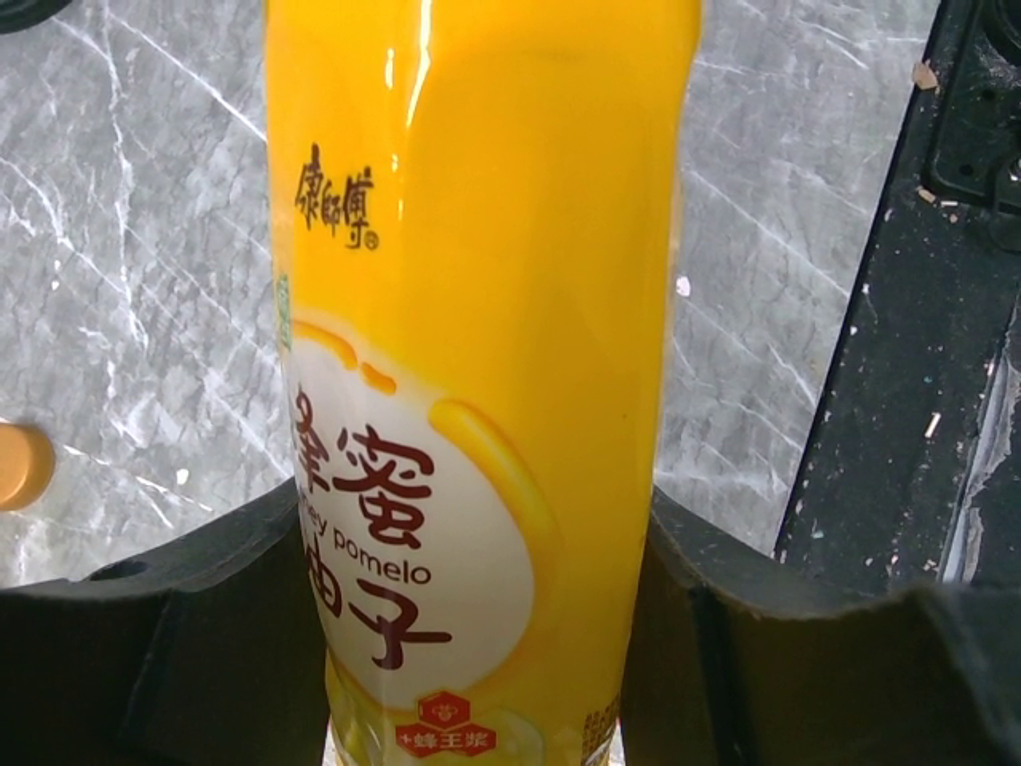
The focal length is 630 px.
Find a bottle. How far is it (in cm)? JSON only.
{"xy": [473, 152], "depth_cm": 5.5}
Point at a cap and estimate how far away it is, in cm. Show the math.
Position in the image: (26, 450)
Edges: (27, 426), (27, 505)
Size in pixels = 505 − 426 = 79 px
Real size ≈ 3.6 cm
Distance from the camera = focal length × real size / size in pixels = 630 × 3.6 / 79 = 28.7 cm
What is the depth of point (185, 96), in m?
0.324
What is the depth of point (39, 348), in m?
0.301
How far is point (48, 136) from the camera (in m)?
0.325
